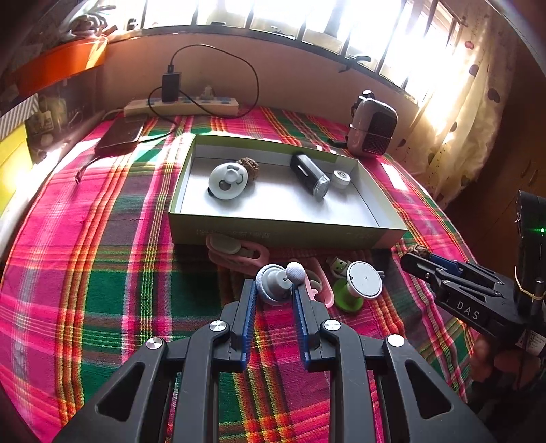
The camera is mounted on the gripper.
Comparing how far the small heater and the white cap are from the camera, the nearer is the white cap.
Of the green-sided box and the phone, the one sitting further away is the phone.
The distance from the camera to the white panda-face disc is 20.5 centimeters.
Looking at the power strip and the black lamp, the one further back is the power strip.
